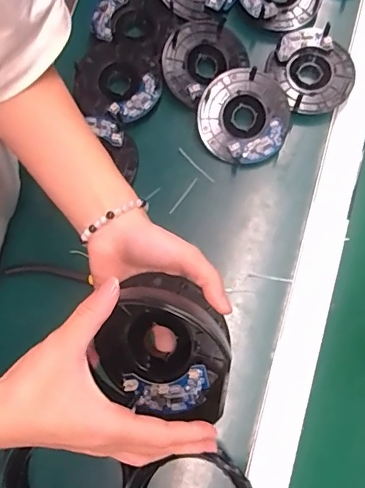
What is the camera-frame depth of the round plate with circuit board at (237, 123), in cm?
54.7
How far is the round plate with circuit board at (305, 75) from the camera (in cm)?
56.0
